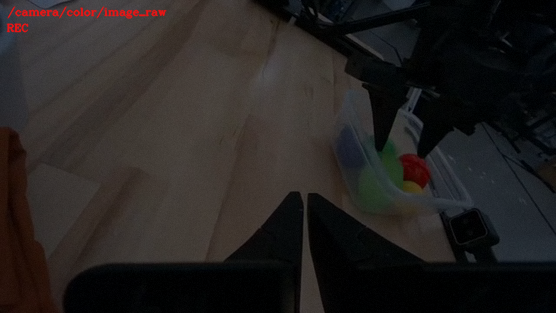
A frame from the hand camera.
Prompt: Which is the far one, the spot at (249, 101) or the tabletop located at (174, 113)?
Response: the spot at (249, 101)

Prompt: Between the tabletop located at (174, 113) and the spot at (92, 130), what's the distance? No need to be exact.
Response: 78 millimeters

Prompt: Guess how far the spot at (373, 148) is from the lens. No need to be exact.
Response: 313 millimeters

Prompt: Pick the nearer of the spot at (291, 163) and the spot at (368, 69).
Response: the spot at (368, 69)

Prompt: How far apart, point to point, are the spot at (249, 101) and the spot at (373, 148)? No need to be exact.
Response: 169 millimeters

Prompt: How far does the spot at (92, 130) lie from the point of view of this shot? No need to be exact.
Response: 235 millimeters

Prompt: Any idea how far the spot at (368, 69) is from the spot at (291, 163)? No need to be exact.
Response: 134 millimeters

